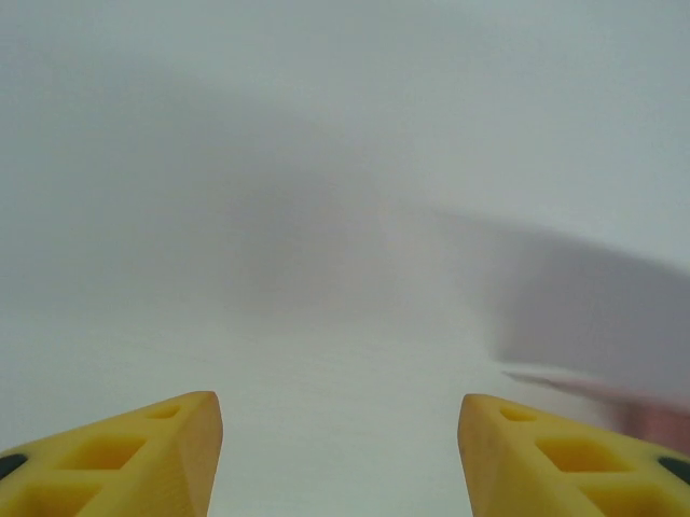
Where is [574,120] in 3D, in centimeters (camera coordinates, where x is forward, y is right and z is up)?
(25.2, 14.0, 8.3)

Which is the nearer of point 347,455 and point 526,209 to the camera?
point 347,455

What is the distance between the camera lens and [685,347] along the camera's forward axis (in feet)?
0.786

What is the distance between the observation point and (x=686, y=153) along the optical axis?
27.3 cm

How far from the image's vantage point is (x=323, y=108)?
209 mm

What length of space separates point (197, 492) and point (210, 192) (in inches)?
5.22

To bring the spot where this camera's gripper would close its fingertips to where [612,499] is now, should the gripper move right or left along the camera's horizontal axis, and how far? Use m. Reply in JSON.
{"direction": "right", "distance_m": 0.036}

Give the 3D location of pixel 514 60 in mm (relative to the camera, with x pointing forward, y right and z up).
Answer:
(249, 103, 118)

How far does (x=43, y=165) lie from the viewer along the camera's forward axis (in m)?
0.170

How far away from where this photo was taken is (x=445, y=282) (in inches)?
8.15

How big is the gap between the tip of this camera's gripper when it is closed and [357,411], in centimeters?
9.6

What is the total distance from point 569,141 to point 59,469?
0.275 metres

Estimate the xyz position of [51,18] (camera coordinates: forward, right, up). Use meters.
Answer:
(0.182, -0.126, 0.104)

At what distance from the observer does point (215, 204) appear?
18.5 centimetres

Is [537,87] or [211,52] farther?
[537,87]

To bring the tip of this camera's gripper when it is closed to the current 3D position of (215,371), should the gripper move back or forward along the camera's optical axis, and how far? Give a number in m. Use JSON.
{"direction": "forward", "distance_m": 0.078}

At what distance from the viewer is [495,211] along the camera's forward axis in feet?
0.733

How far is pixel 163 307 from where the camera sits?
171mm

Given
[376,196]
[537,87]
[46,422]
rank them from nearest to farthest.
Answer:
[46,422], [376,196], [537,87]

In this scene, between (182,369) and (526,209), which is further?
(526,209)

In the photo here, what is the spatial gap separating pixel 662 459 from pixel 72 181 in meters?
0.202

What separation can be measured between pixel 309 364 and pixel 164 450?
118 mm

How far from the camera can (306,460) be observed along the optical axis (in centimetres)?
17.4

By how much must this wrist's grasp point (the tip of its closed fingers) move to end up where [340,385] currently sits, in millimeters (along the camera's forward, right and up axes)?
(90, -3, -20)

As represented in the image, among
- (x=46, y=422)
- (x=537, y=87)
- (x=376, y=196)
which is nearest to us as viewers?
(x=46, y=422)

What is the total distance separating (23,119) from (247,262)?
0.353ft

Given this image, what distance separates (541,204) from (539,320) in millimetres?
65
